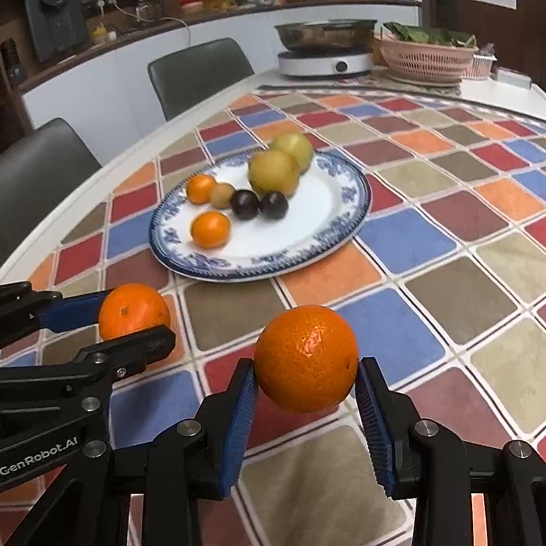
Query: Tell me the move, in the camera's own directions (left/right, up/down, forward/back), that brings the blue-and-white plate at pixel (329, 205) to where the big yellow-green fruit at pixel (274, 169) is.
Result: 51 mm to the left, 32 mm up, 10 mm back.
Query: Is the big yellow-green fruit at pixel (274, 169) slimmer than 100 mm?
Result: Yes.
